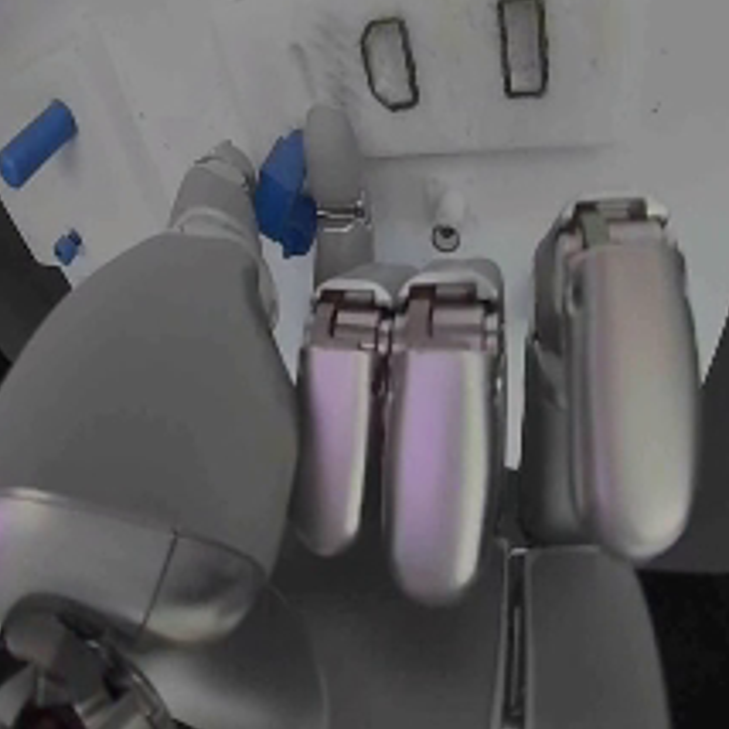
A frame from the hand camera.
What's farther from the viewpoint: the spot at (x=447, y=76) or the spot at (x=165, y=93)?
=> spot at (x=165, y=93)
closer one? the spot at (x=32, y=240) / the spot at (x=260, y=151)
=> spot at (x=260, y=151)
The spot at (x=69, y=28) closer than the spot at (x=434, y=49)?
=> no
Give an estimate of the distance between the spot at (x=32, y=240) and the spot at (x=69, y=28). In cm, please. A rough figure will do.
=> 14
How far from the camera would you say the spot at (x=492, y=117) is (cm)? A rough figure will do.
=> 12
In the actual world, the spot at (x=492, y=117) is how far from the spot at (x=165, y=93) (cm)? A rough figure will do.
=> 12
